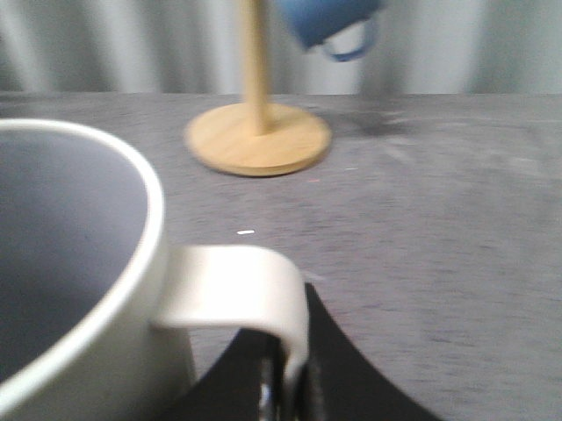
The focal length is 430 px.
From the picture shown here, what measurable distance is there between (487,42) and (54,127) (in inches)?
20.48

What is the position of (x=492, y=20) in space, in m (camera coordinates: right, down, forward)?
(0.237, -0.200, 0.484)

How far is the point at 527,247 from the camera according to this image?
284 mm

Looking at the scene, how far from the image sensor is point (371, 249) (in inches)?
11.11

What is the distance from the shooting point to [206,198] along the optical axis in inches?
13.06

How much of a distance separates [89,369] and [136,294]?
0.039ft

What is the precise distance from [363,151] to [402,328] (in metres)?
0.20

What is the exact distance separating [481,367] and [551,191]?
0.19 metres

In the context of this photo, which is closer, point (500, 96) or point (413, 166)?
point (413, 166)

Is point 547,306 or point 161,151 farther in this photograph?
point 161,151

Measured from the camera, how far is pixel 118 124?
44.3 centimetres

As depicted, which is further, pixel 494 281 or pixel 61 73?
pixel 61 73

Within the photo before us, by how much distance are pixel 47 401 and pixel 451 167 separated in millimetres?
366

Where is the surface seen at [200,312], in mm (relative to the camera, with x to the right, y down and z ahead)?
(-13, 19, 75)

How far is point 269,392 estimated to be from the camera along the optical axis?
69mm

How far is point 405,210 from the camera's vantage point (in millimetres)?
318

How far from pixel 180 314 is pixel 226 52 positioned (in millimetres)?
490

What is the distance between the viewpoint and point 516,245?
0.938 feet

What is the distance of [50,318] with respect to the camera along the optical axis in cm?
12.6

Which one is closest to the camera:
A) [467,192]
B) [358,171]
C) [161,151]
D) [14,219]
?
[14,219]

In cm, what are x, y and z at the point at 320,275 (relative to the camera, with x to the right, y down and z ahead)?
(2.5, 4.6, 26.2)

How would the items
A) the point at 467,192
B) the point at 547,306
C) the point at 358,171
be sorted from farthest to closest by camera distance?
the point at 358,171
the point at 467,192
the point at 547,306

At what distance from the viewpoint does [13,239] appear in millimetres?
111
